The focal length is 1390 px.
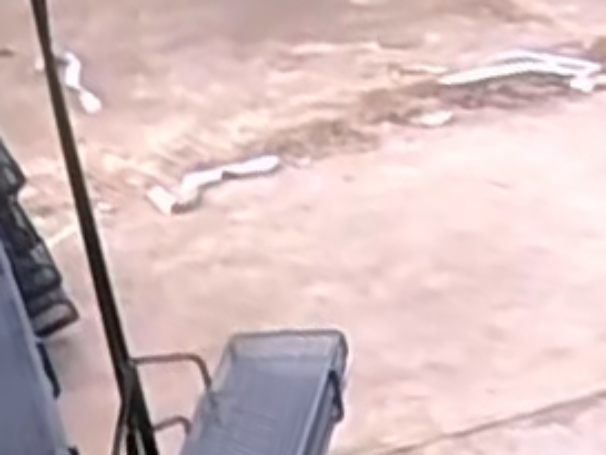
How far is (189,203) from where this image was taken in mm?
2843

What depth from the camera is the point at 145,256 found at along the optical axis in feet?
8.653

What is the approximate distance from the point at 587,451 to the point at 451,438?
0.176m

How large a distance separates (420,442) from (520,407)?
147mm

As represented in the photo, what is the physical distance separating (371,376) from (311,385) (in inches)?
12.75

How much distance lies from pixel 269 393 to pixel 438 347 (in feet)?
1.566

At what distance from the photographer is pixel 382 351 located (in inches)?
83.90

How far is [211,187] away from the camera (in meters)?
2.876

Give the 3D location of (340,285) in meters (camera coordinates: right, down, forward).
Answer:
(0.065, 0.100, 2.403)

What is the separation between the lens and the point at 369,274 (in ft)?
7.805

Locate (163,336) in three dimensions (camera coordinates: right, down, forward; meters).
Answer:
(-0.239, 0.186, 2.378)

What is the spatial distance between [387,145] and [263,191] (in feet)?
0.980

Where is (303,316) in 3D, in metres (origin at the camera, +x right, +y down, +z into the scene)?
(0.000, 0.151, 2.357)

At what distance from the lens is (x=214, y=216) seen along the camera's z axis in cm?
276.0

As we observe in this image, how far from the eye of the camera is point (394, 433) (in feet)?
6.078

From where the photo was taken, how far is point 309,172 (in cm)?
289.2

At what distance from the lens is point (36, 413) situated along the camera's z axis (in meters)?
1.400
